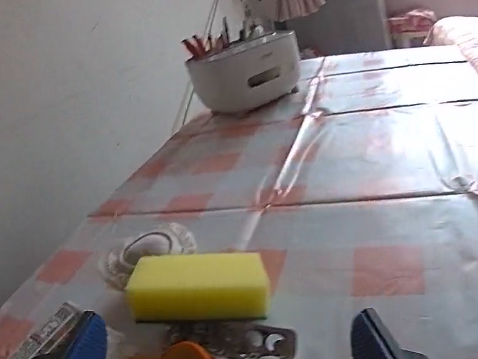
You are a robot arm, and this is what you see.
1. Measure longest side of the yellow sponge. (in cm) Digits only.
9.2
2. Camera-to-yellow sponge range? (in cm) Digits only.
24.0
